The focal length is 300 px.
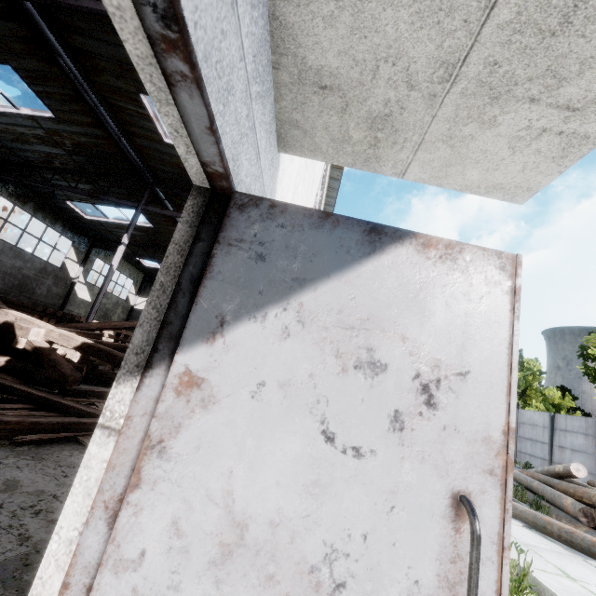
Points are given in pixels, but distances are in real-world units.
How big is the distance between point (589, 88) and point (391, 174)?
859 millimetres

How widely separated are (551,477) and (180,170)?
16466 millimetres

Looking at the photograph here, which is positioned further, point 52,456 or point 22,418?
point 22,418

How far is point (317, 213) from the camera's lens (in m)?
1.20

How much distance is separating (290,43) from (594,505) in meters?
9.11

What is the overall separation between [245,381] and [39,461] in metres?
3.86

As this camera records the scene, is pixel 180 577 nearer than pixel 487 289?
Yes

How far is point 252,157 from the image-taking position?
4.57ft

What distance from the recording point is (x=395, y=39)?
1.13 metres

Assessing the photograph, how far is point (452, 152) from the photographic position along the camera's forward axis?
60.7 inches

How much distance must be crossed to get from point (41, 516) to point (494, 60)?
4.07 metres

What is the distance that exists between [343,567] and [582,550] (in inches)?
292

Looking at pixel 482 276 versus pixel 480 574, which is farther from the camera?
pixel 482 276

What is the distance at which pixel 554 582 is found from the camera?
385 centimetres

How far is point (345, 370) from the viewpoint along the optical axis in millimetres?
1035

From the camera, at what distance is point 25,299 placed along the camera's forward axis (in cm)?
1778

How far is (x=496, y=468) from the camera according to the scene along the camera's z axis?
0.96 meters

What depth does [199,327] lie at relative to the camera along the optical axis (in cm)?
107

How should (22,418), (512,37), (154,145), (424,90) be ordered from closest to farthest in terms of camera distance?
(512,37), (424,90), (22,418), (154,145)

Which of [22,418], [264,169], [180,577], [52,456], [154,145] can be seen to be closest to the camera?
[180,577]

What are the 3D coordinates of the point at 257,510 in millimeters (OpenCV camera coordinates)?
(-125, 654, 916)

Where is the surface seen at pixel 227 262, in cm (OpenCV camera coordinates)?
(-27, -14, 114)

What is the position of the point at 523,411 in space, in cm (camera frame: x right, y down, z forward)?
(1589, 796, 2097)
